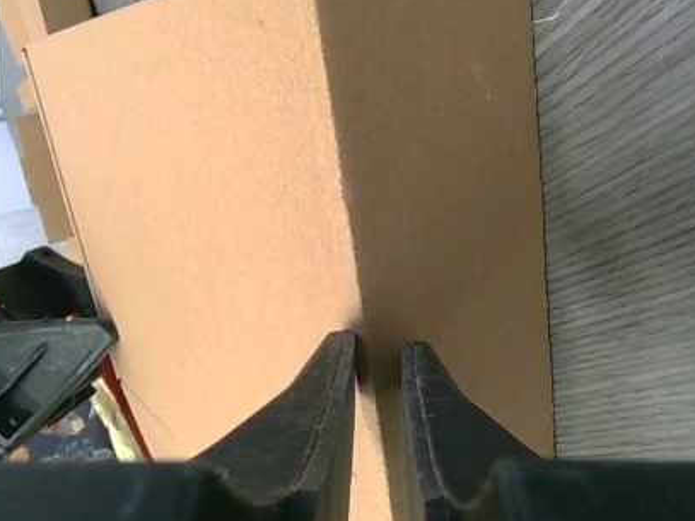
<question>Does the cardboard @ [292, 137] lie on the left-hand or right-hand side of the gripper?</question>
<answer>left</answer>
<question>What's the forward offset of the cardboard @ [292, 137] from the fingertips along the tool axis in mm? A rough figure will do.</question>
<answer>28</answer>
